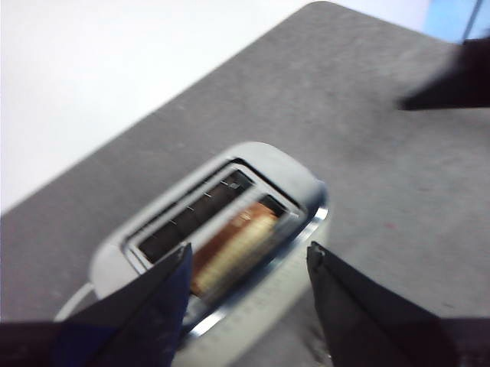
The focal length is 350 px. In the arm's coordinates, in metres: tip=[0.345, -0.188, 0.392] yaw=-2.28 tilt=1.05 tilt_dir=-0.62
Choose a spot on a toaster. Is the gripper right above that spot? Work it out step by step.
Toaster: at (302, 187)
Spot straight below the gripper: below the picture
Gap right in the picture ≈ 0.028 m
Gap up in the picture ≈ 0.176 m
Picture right, in the arm's axes = (cos(yaw), sin(yaw)) = (cos(-2.28), sin(-2.28)) = (-0.651, -0.759)
Picture up, in the arm's axes = (-sin(yaw), cos(yaw)) = (0.759, -0.651)
Move = gap right · picture right + gap up · picture up = 0.028 · (-0.651, -0.759) + 0.176 · (0.759, -0.651) = (0.115, -0.136) m
Goal = tip + move = (0.345, -0.188) + (0.115, -0.136) = (0.460, -0.324) m
Length of the move = √(0.115² + (-0.136)²) = 0.178 m
Lined up (within 0.02 m)? 0.178 ≥ 0.02, so no
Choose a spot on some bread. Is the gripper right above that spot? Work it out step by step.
Bread: at (233, 248)
Spot straight below the gripper: below the picture
Gap right in the picture ≈ -0.044 m
Gap up in the picture ≈ 0.098 m
Picture right, in the arm's axes = (cos(yaw), sin(yaw)) = (cos(-2.28), sin(-2.28)) = (-0.651, -0.759)
Picture up, in the arm's axes = (-sin(yaw), cos(yaw)) = (0.759, -0.651)
Move = gap right · picture right + gap up · picture up = -0.044 · (-0.651, -0.759) + 0.098 · (0.759, -0.651) = (0.103, -0.030) m
Goal = tip + move = (0.345, -0.188) + (0.103, -0.030) = (0.448, -0.218) m
Length of the move = √(0.103² + (-0.030)²) = 0.107 m
Lined up (within 0.02 m)? 0.107 ≥ 0.02, so no
